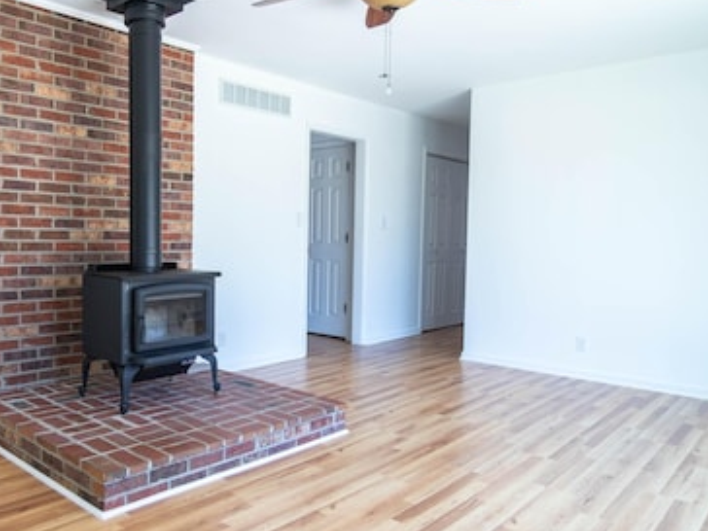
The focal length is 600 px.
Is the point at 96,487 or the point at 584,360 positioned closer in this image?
the point at 96,487

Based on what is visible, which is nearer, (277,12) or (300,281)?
(277,12)

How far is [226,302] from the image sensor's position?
468 cm

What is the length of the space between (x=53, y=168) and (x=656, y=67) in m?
4.36

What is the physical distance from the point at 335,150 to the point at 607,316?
2.98 metres

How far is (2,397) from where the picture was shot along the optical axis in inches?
121

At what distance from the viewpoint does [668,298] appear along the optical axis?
191 inches

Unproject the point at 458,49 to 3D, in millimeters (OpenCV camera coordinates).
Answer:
(709, -1532, 4406)

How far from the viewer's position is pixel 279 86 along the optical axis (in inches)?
199

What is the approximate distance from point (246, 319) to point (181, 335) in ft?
5.24

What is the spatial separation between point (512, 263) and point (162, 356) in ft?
11.4

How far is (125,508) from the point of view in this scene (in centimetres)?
231

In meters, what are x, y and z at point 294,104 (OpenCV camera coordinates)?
(-0.54, -1.41, 5.22)

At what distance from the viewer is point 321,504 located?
2518mm

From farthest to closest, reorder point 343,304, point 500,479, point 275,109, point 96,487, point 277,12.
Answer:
point 343,304 → point 275,109 → point 277,12 → point 500,479 → point 96,487

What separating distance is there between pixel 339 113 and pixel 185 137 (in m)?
1.87

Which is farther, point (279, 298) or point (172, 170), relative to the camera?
point (279, 298)

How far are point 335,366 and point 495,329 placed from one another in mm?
1544

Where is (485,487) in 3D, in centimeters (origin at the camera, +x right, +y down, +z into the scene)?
(58, 100, 282)

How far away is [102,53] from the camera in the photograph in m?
3.65

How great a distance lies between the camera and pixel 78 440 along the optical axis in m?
2.58

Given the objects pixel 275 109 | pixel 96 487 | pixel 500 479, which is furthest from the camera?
pixel 275 109

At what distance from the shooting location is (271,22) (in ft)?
12.2
